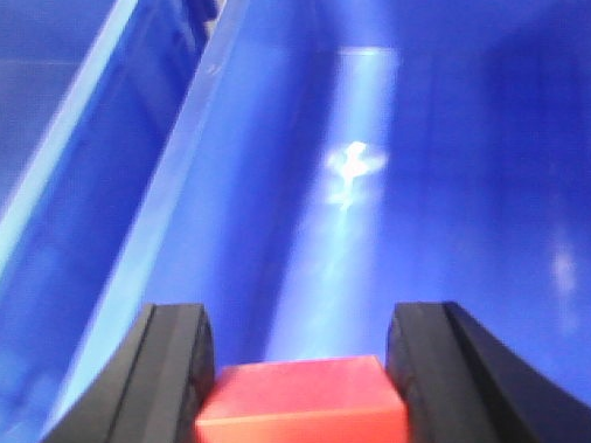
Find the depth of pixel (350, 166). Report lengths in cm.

roughly 49.0 cm

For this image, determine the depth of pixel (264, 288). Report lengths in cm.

roughly 43.5 cm

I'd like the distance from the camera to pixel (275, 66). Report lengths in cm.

roughly 45.2 cm

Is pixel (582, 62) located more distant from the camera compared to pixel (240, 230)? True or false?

true

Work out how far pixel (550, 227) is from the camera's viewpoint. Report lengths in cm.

roughly 43.5 cm

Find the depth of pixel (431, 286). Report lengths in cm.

roughly 41.8 cm

